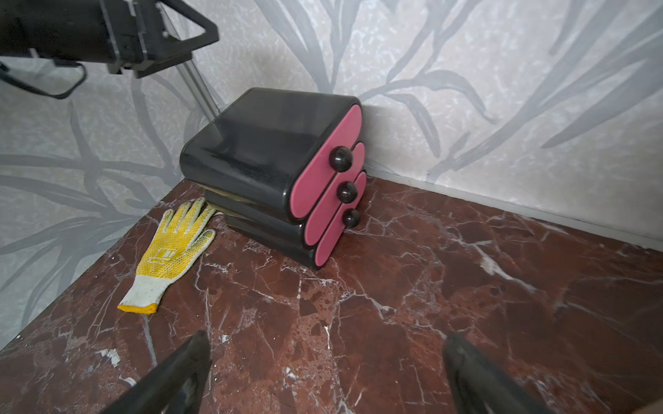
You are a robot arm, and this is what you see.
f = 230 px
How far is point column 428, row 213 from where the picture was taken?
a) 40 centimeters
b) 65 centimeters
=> a
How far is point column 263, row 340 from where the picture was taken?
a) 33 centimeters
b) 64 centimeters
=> a
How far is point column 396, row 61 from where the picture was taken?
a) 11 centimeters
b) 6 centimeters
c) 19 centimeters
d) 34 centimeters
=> d
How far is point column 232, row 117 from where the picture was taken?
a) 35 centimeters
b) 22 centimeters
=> a
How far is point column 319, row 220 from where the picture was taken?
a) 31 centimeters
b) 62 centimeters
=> a
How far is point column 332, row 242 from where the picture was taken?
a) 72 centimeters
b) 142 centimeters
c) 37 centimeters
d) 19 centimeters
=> c
